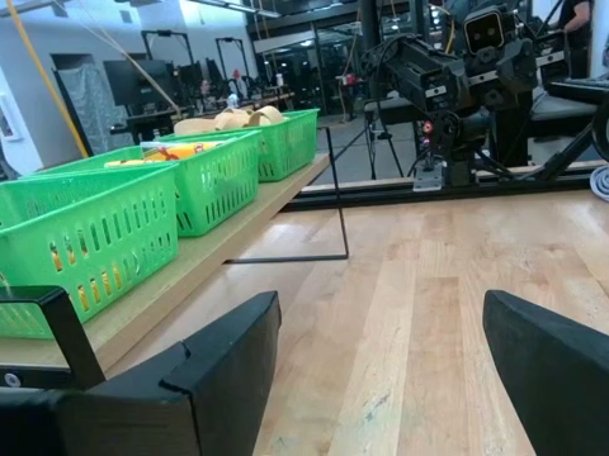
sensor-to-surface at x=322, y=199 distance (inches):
31.7
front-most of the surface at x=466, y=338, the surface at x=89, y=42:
surface at x=466, y=338
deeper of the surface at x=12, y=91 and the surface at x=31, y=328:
surface at x=12, y=91
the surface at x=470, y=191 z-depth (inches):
26.5
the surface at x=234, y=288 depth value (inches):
20.6
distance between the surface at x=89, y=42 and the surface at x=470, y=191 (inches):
162.7
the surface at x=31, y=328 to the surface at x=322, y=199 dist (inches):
25.5
